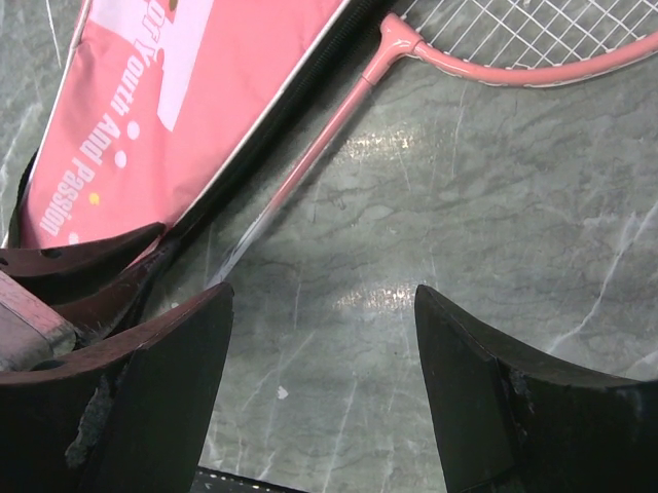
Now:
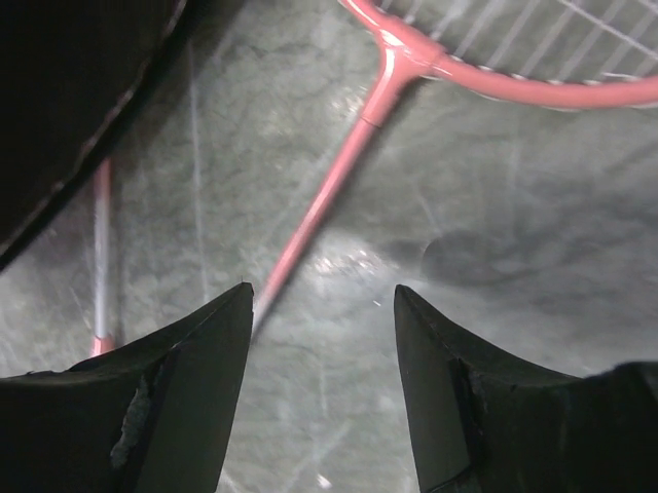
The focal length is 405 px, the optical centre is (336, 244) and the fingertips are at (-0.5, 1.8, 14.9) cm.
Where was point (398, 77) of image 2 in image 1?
[390, 53]
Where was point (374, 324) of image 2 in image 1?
[348, 242]
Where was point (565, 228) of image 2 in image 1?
[488, 169]
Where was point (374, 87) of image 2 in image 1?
[373, 58]
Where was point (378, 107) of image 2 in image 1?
[374, 71]
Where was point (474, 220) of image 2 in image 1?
[430, 161]
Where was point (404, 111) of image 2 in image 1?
[392, 81]
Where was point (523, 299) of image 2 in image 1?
[457, 221]
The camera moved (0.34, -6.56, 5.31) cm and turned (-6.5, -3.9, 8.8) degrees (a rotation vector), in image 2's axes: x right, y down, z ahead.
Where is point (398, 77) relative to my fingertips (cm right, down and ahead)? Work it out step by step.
Same point in image 1: (390, 53)
Lens distortion: small
With the camera's turn undone = (390, 53) rotated by (6.5, 3.9, -8.8) degrees = (387, -17)
Shift in y = -17 - 77 = -94 px
Pixels from centre = -17 - 244 = -261 px
Depth = (focal length * move down - pixels from centre * move ahead) / shift = (405 * (-6.56) - (-261) * 5.31) / (-94) = (-2656.8 - (-1385.91)) / (-94) = -1270.89 / (-94) = 13.5 cm
Right of the camera = (x - centre x) * depth / focal length = (398 - 336) * 13.5 / 405 = 2.1 cm
Down from the camera = (y - centre y) * depth / focal length = (77 - 244) * 13.5 / 405 = -5.6 cm
From the fingertips = (right, down, depth) - fingertips = (2.1, -5.6, 13.5) - (-0.5, 1.8, 14.9) = (2.6, -7.4, -1.4) cm
Would the fingertips close on that exact spot? no
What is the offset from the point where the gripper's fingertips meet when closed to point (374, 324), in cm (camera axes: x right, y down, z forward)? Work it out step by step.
Same point in image 1: (348, 242)
Lens distortion: small
With the camera's turn undone = (348, 242) rotated by (6.5, 3.9, -8.8) degrees = (372, 192)
Shift in y = 192 - 324 = -132 px
Pixels from centre = 192 - 244 = -52 px
Depth = (focal length * move down - pixels from centre * move ahead) / shift = (405 * (-6.56) - (-52) * 5.31) / (-132) = (-2656.8 - (-276.12)) / (-132) = -2380.68 / (-132) = 18.0 cm
Right of the camera = (x - centre x) * depth / focal length = (374 - 336) * 18.0 / 405 = 1.7 cm
Down from the camera = (y - centre y) * depth / focal length = (324 - 244) * 18.0 / 405 = 3.6 cm
From the fingertips = (right, down, depth) - fingertips = (1.7, 3.6, 18.0) - (-0.5, 1.8, 14.9) = (2.2, 1.8, 3.1) cm
Would the fingertips close on that exact spot? no
